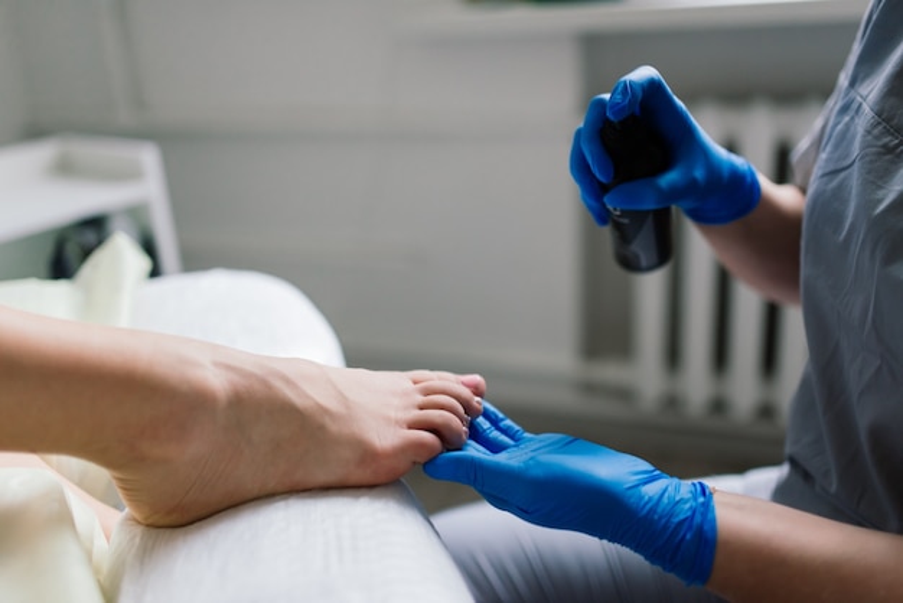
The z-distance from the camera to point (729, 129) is 137 centimeters.
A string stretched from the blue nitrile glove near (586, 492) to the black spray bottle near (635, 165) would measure 27 centimeters.
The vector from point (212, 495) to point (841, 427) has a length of 40 centimeters.
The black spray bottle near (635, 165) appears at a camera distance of 93 centimeters.
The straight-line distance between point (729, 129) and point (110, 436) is 84 centimeters.
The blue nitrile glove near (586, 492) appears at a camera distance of 76 centimeters.
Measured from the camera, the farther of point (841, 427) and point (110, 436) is point (841, 427).
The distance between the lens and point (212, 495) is 75 centimeters.
